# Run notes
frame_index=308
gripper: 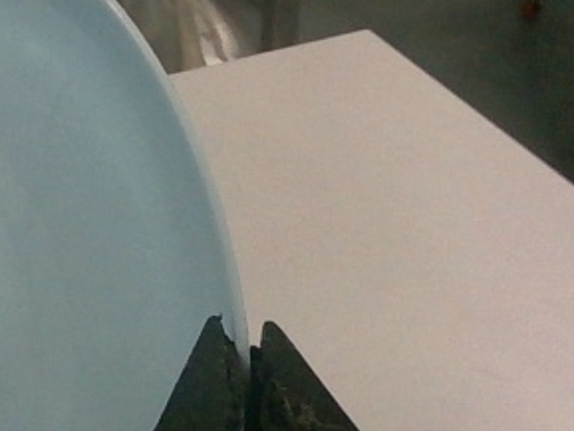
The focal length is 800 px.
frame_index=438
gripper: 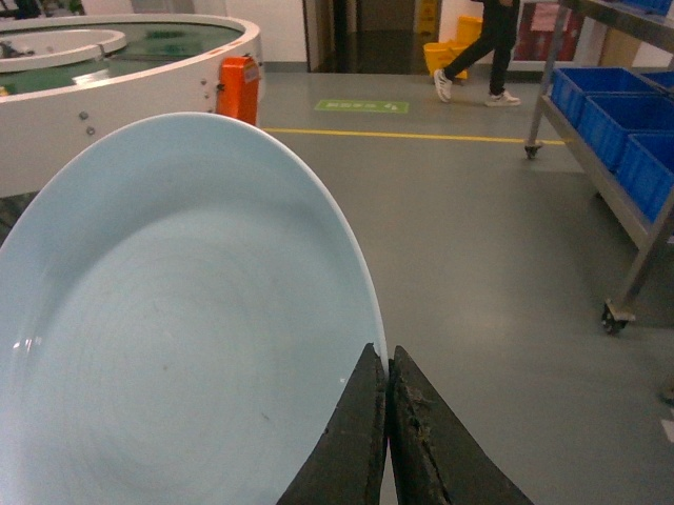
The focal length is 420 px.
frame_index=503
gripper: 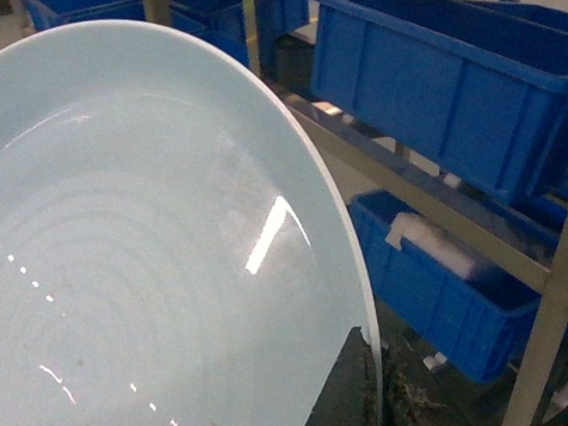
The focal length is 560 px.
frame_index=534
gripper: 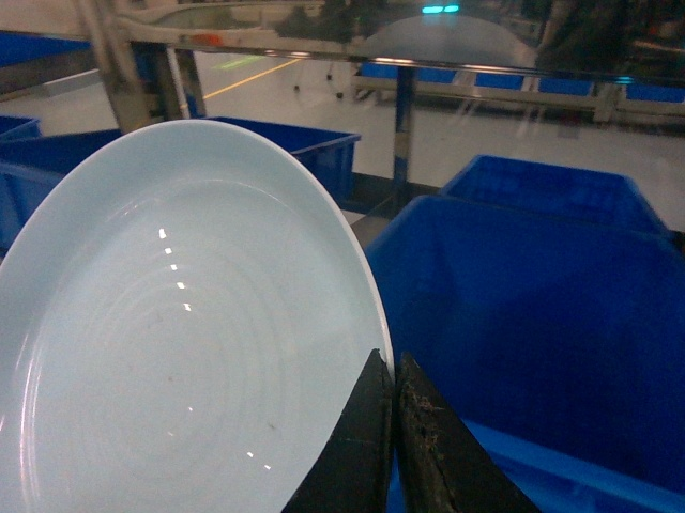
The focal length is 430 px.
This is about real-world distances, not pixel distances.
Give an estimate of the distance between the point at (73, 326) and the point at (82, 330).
6 millimeters.

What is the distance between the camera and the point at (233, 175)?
137 millimeters.

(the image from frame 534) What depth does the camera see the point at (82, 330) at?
158 millimeters.

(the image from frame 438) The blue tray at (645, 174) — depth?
1386 millimeters.

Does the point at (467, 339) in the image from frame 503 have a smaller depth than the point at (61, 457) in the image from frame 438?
No.

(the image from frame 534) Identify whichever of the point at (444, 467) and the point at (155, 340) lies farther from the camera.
The point at (155, 340).

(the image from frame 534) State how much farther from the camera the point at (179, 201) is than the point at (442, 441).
76 millimeters.

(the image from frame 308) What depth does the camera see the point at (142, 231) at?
118 millimeters.

